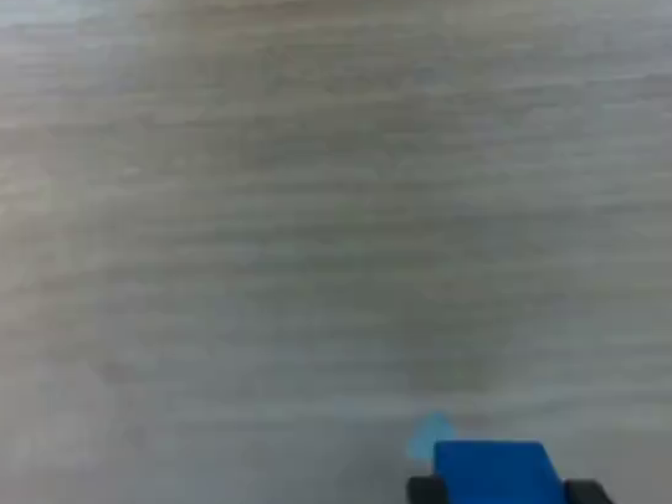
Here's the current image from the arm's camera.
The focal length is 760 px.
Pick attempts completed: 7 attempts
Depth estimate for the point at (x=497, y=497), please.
The depth is 0.148 metres.
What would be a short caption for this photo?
Blue shape on a blurry, streaked surface
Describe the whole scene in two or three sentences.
A blurry, greyish-brown surface with faint horizontal streaks fills most of the view. At the bottom edge, right of centre, there is a solid blue shape with a dark piece on either side and a small light-blue patch next to it.
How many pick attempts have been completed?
7 attempts have been completed.
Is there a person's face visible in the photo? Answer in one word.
No
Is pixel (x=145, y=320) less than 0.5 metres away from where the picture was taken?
yep
